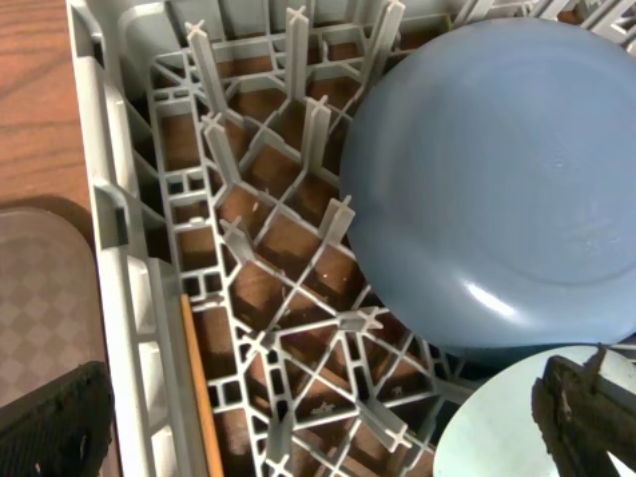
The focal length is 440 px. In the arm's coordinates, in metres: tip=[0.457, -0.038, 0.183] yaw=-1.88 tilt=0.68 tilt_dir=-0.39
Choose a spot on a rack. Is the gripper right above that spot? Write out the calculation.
Rack: pixel (99, 201)
Where the gripper would land: (299, 367)
Offset right in the image ≈ -0.092 m
Offset up in the image ≈ 0.074 m
Image right, in the arm's axes = (cos(yaw), sin(yaw)) = (cos(-1.88), sin(-1.88)) = (-0.304, -0.953)
Image up, in the arm's axes = (-sin(yaw), cos(yaw)) = (0.953, -0.304)
Move = offset right * image right + offset up * image up = -0.092 * (-0.304, -0.953) + 0.074 * (0.953, -0.304) = (0.098, 0.065) m
Goal = tip + move = (0.457, -0.038) + (0.098, 0.065) = (0.555, 0.027) m
Length of the move = sqrt(0.098^2 + 0.065^2) = 0.118 m
Lined up (within 0.02 m)? 0.118 >= 0.02, so no
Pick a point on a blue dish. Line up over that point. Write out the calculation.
Blue dish: pixel (521, 187)
Where the gripper would land: (299, 367)
Offset right in the image ≈ 0.100 m
Offset up in the image ≈ 0.083 m
Image right, in the arm's axes = (cos(yaw), sin(yaw)) = (cos(-1.88), sin(-1.88)) = (-0.304, -0.953)
Image up, in the arm's axes = (-sin(yaw), cos(yaw)) = (0.953, -0.304)
Move = offset right * image right + offset up * image up = 0.100 * (-0.304, -0.953) + 0.083 * (0.953, -0.304) = (0.049, -0.121) m
Goal = tip + move = (0.457, -0.038) + (0.049, -0.121) = (0.506, -0.159) m
Length of the move = sqrt(0.049^2 + (-0.121)^2) = 0.131 m
Already lined up (within 0.02 m)? 0.131 >= 0.02, so no
